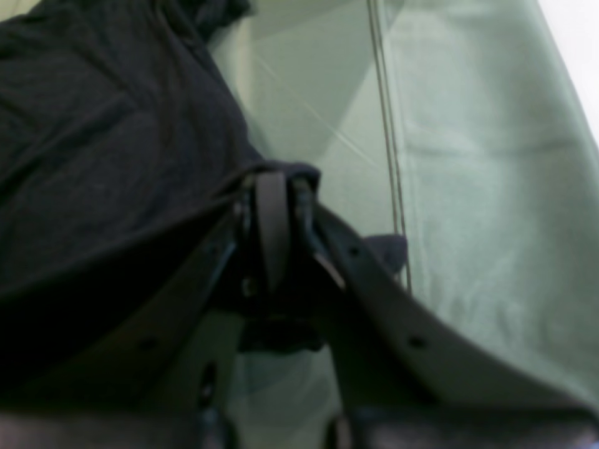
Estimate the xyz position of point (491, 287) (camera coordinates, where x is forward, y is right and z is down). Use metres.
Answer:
(0.265, 0.145, 0.048)

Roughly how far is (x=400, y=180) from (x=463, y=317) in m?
0.118

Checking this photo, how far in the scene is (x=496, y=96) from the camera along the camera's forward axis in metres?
0.322

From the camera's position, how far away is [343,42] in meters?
0.345

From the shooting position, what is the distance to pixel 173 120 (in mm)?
312

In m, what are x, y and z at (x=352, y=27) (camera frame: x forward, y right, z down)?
(0.352, 0.053, -0.202)

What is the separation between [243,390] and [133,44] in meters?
0.346

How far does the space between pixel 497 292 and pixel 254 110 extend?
254 mm

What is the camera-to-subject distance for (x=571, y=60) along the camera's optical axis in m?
0.335

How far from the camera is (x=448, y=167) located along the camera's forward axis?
0.980 ft

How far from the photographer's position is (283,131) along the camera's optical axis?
0.311 meters

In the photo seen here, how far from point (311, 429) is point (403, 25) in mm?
378

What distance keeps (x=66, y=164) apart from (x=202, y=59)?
0.162 meters

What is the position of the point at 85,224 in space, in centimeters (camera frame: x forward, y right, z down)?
(27.9, -18.0, 0.0)

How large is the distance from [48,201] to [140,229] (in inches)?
3.55

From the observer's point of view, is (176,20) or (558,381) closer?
(558,381)

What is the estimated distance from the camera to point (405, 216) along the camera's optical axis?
284 millimetres

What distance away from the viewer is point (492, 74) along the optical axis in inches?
13.02

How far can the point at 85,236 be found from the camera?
275 mm

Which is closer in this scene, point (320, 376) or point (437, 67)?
point (320, 376)

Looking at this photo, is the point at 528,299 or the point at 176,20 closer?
the point at 528,299
